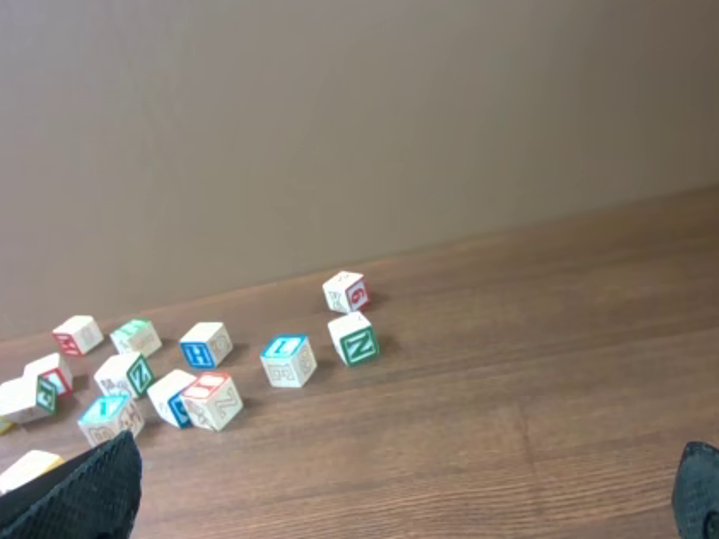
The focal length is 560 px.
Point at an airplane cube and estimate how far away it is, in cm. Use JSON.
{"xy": [289, 362], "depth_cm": 43.5}
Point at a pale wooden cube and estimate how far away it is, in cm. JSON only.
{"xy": [210, 396], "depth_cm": 40.9}
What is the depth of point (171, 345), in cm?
56.0
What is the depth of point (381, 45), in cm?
55.3
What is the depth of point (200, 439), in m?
0.411
